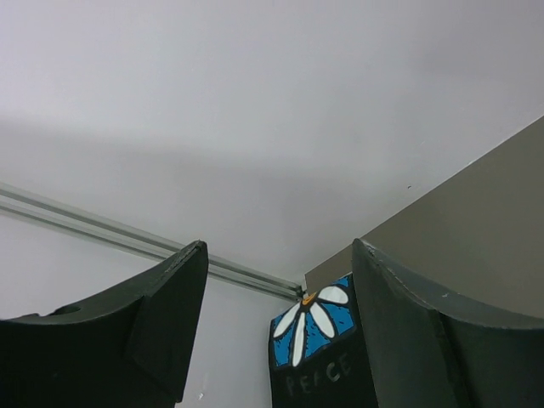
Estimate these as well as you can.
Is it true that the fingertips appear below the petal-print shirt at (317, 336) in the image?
no
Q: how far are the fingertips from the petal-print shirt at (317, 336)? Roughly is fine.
0.42 meters
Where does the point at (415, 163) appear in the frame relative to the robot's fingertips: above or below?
above
